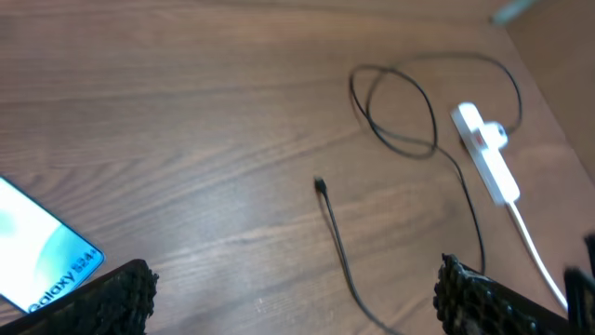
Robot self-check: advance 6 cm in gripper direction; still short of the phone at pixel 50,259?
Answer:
yes
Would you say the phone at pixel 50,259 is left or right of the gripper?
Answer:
left
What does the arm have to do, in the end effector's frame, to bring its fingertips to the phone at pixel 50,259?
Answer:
left: 24.3 cm, down: 13.8 cm, forward: 15.3 cm
